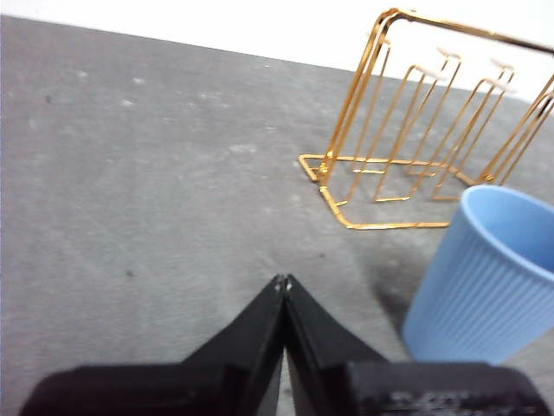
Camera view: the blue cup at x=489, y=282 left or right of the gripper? right
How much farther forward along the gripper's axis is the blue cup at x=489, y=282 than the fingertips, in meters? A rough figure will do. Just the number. 0.06
